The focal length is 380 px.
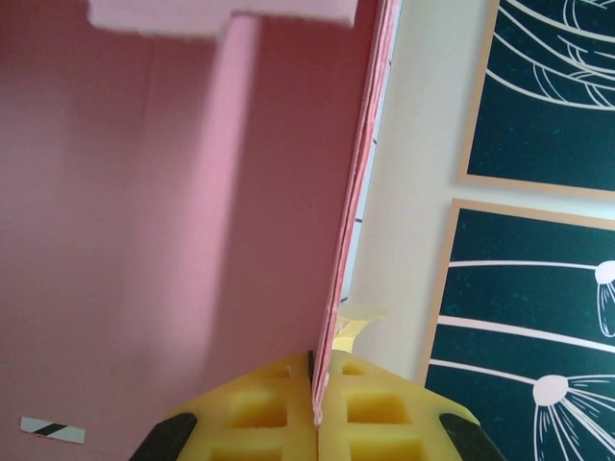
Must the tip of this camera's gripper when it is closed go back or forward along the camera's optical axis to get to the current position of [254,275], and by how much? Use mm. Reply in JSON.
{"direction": "forward", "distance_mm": 62}

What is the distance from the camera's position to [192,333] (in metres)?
0.162

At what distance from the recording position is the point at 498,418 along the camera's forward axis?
455 mm

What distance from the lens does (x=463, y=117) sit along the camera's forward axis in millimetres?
479

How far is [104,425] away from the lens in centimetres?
16.8

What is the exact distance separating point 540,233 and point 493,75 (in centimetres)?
20.3

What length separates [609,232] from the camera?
41.9 cm

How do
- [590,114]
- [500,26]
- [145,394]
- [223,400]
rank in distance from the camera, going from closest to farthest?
1. [223,400]
2. [145,394]
3. [590,114]
4. [500,26]

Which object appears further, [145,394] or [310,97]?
[145,394]

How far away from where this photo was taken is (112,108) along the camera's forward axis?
15.9 centimetres

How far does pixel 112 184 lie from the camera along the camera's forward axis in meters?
0.162

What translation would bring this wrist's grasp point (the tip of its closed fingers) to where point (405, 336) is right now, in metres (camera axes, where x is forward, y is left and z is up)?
(0.403, -0.127, -0.099)

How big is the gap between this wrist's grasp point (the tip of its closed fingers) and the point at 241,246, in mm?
75

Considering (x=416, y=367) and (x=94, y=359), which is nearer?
(x=94, y=359)

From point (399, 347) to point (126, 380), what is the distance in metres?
0.396

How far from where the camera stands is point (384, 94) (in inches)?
20.14

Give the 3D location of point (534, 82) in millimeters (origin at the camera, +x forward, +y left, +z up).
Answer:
(451, -273, 183)

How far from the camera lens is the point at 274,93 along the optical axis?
148mm

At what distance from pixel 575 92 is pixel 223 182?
0.467 m

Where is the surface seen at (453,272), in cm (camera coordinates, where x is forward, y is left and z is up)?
(47.8, -18.4, -4.8)

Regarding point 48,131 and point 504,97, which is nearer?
point 48,131

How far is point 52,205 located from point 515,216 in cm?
46.4

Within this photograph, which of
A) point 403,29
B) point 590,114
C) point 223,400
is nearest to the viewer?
point 223,400

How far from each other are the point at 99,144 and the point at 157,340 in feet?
0.289

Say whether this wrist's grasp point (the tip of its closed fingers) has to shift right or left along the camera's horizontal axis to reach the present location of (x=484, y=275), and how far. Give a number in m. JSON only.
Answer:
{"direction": "right", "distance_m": 0.216}

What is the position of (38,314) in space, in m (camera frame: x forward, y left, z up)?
(0.170, 0.121, -0.036)

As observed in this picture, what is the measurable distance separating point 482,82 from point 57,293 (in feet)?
1.638
